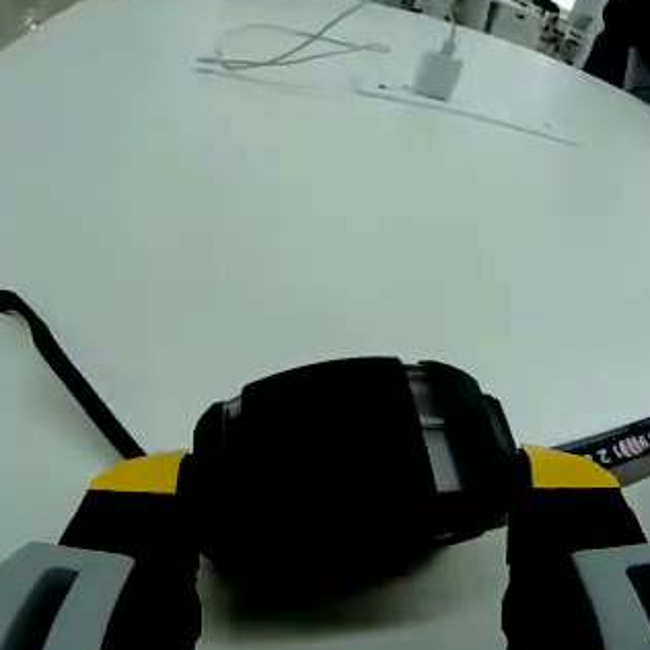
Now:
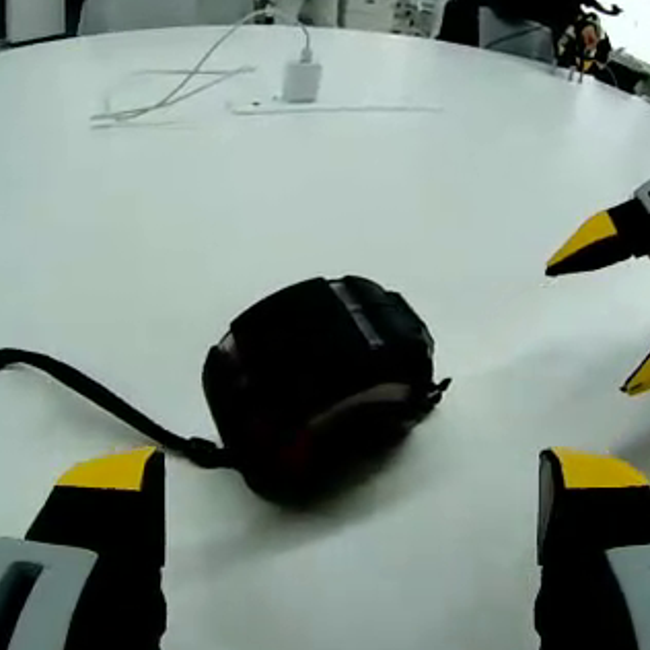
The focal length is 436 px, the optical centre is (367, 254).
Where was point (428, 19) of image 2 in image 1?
[573, 49]
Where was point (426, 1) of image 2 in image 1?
[575, 30]
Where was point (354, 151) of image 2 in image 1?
[478, 166]
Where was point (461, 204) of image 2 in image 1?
[582, 259]
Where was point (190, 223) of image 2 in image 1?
[268, 201]
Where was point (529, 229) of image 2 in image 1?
[647, 308]
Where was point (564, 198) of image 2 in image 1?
out of view
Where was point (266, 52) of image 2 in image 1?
[404, 35]
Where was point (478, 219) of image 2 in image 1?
[596, 282]
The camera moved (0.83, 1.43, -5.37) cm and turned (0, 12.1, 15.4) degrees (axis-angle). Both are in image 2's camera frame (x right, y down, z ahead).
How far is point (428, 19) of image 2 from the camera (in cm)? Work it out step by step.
Match in image 1: (573, 49)
Lens distortion: too large to triangulate
Depth ≈ 454.7 cm
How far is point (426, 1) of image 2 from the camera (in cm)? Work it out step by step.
Match in image 1: (575, 30)
Lens distortion: too large to triangulate
Depth ≈ 455.5 cm
